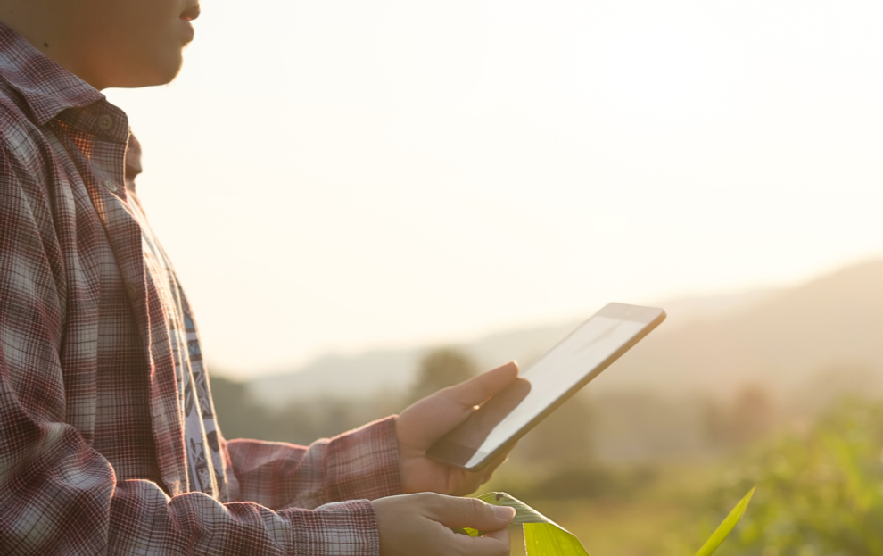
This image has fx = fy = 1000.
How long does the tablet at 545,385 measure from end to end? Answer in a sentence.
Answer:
A ruler laid along the tablet at 545,385 would read about 18.0 cm.
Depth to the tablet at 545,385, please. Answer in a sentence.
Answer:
The estimated depth of the tablet at 545,385 from the camera is 69.7 cm.
